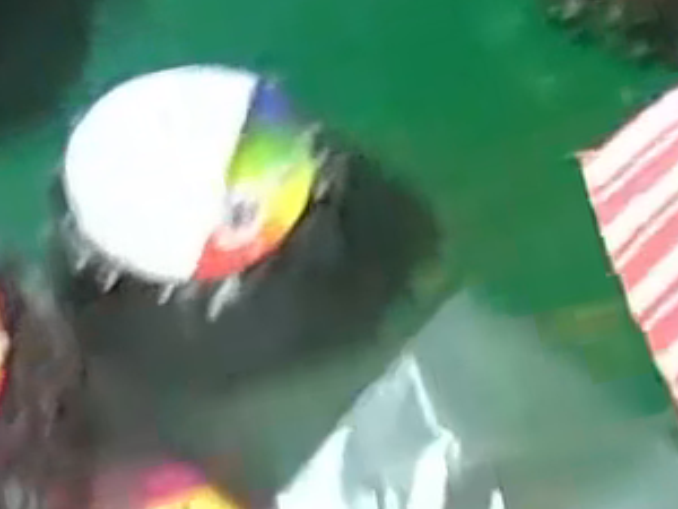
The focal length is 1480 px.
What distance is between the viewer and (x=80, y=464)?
2.928 ft

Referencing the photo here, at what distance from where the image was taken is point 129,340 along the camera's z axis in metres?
0.906

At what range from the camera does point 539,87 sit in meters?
1.115

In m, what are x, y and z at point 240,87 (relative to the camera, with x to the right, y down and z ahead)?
(-0.063, -0.108, 0.951)

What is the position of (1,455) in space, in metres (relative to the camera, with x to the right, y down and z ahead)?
(-0.201, 0.119, 0.882)

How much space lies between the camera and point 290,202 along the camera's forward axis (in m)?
0.899

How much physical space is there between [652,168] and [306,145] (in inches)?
15.20

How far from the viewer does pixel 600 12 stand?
3.534ft

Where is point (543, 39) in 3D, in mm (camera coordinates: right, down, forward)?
(154, -162, 1118)

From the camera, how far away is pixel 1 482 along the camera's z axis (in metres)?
0.875

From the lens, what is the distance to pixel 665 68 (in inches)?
43.17

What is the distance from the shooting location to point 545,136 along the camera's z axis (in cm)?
110.5

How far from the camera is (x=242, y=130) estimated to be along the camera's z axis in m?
0.945

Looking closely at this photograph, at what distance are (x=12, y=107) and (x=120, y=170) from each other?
0.216m
